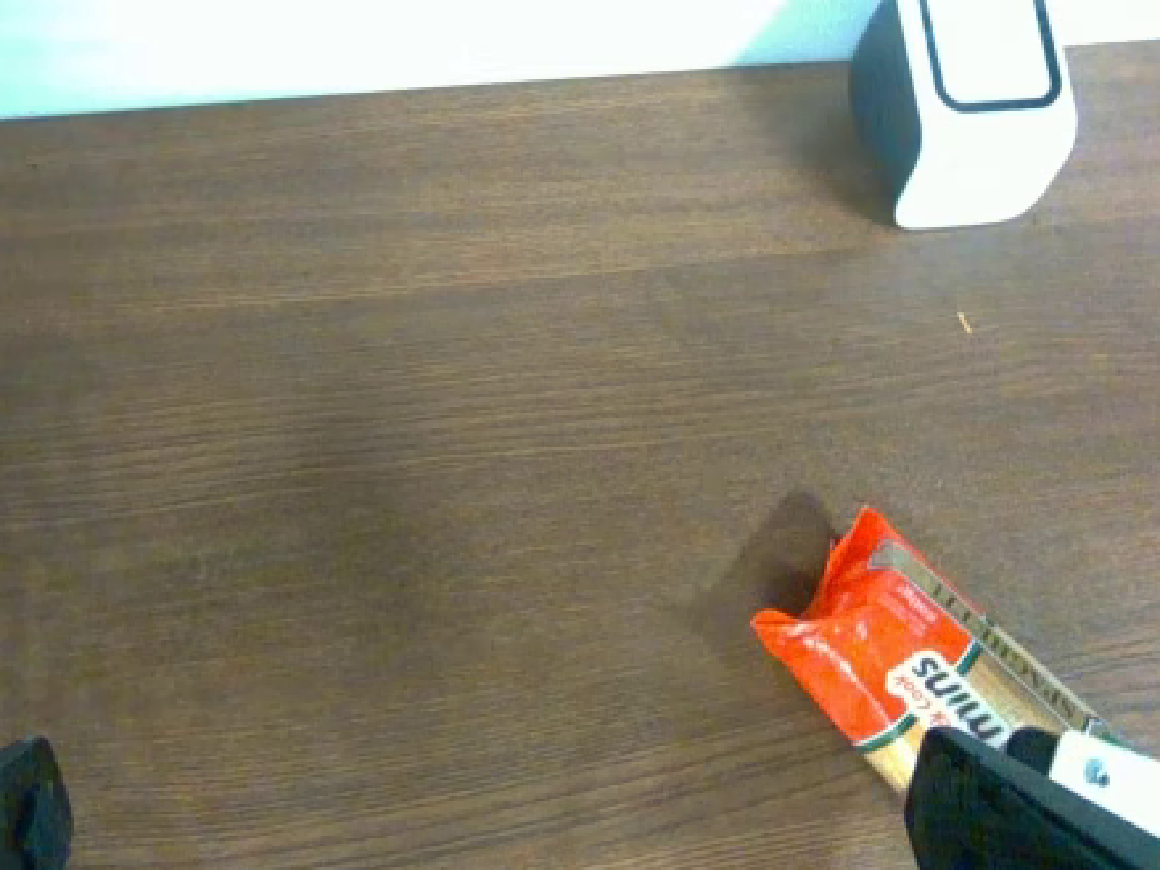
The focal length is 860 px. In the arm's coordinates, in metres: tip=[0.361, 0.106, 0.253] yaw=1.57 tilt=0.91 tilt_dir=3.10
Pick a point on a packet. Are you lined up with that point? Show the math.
Packet: pixel (899, 657)
Going straight down, the gripper lands at: (457, 866)
Error right in the picture ≈ 0.170 m
Error up in the picture ≈ 0.074 m
Picture right, in the arm's axes = (cos(yaw), sin(yaw)) = (cos(1.57), sin(1.57)) = (0.001, 1.000)
Picture up, in the arm's axes = (-sin(yaw), cos(yaw)) = (-1.000, 0.001)
Move = error right × picture right + error up × picture up = 0.170 × (0.001, 1.000) + 0.074 × (-1.000, 0.001) = (-0.074, 0.170) m
Target = tip + move = (0.361, 0.106) + (-0.074, 0.170) = (0.287, 0.276) m
Distance to move = √((-0.074)² + 0.170²) = 0.185 m
Lined up (within 0.02 m)? 0.185 ≥ 0.02, so no
